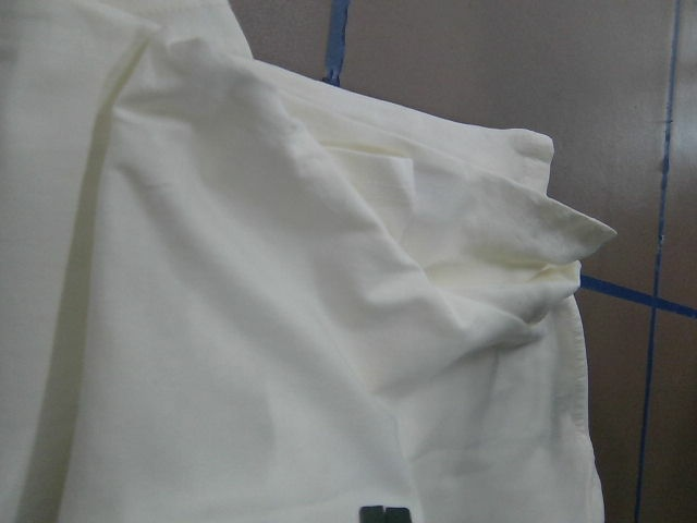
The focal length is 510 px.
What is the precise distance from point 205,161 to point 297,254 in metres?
0.05

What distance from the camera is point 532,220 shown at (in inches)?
12.20

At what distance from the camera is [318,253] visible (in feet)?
0.72

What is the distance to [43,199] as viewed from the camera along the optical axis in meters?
0.16

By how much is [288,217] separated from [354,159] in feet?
0.15

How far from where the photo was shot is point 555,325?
0.35 m

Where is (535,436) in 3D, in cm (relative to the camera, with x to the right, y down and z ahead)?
(12.2, 11.3, 33.2)

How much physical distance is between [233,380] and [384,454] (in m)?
0.09

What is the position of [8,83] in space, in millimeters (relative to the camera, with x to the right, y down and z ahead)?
(-102, -54, 151)

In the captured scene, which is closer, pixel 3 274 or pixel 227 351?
pixel 3 274

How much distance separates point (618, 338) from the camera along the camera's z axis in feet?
1.40

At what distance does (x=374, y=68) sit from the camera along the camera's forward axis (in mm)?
245

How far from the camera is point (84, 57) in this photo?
165 mm

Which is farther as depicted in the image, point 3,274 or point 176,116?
point 176,116

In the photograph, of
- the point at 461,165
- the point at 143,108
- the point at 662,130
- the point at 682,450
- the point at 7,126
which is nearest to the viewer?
the point at 7,126

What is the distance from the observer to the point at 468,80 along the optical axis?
29.2cm

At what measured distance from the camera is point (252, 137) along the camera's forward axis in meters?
0.20

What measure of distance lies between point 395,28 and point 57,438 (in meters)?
0.23

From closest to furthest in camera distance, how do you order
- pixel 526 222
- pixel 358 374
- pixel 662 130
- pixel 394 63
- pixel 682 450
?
pixel 358 374, pixel 394 63, pixel 526 222, pixel 662 130, pixel 682 450

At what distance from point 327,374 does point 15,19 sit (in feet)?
0.54

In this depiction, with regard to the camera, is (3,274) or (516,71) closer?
(3,274)

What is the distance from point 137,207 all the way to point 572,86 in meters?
0.32

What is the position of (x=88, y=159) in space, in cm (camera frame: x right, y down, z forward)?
(-8.5, -3.4, 16.5)
